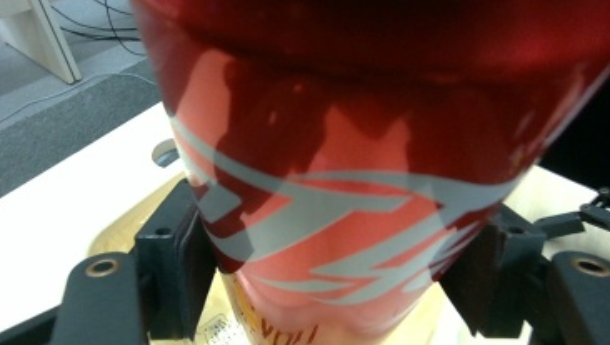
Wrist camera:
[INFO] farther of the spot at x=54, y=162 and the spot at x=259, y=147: the spot at x=54, y=162
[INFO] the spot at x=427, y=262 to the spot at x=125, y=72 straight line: 1812 mm
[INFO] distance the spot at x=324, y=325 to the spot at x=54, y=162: 1450 mm
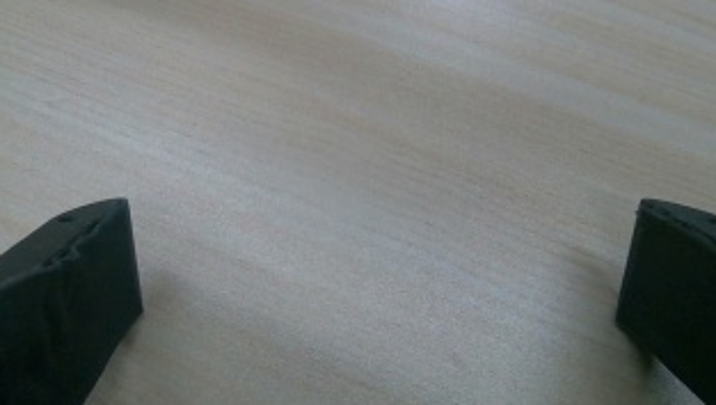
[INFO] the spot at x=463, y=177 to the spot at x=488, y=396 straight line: 47 mm
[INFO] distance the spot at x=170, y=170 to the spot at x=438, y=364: 73 mm
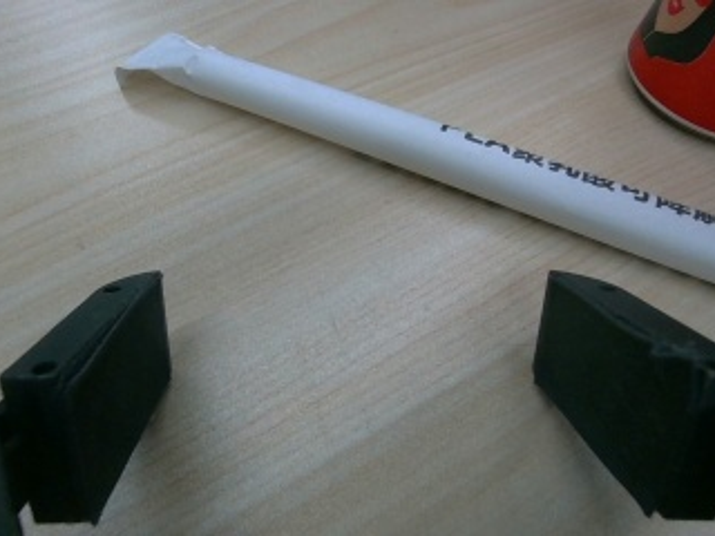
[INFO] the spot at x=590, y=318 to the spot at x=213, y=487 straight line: 73 mm
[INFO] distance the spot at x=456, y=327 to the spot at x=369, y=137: 52 mm
